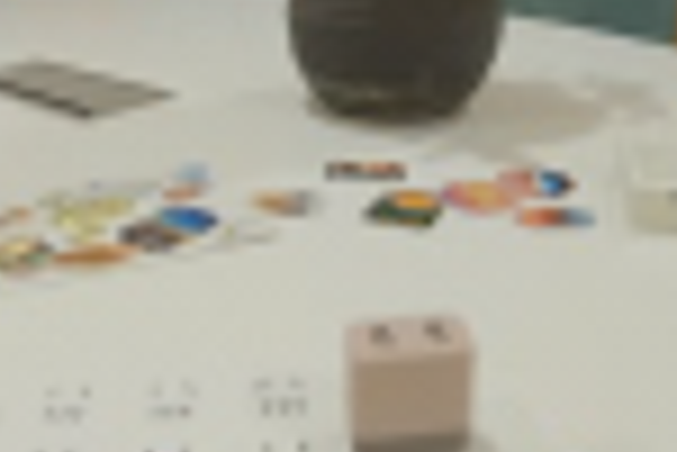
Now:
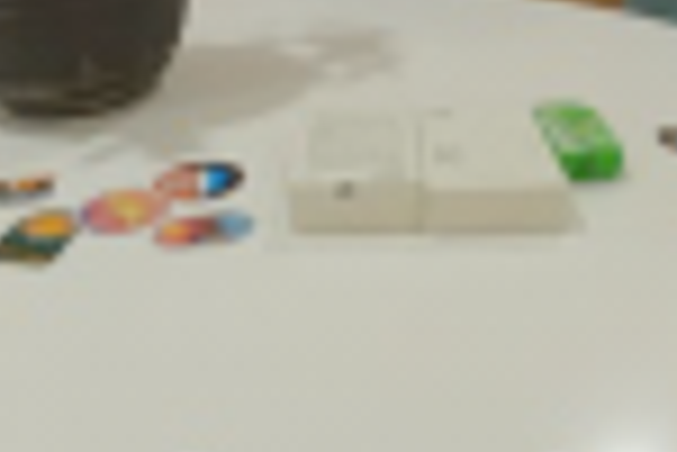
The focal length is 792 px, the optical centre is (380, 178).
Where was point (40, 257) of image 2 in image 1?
[418, 223]
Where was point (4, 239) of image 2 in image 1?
[376, 206]
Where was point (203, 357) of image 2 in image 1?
[586, 304]
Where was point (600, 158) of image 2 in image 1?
out of view
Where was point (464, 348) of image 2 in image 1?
out of view
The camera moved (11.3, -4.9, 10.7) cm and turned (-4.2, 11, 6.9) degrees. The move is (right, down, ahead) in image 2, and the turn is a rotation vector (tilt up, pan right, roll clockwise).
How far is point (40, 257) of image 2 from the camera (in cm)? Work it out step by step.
Match in image 1: (418, 223)
Lens distortion: too large to triangulate
Estimated depth ≈ 40.5 cm
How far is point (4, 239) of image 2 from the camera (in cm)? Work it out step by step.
Match in image 1: (376, 206)
Lens distortion: too large to triangulate
Estimated depth ≈ 42.5 cm
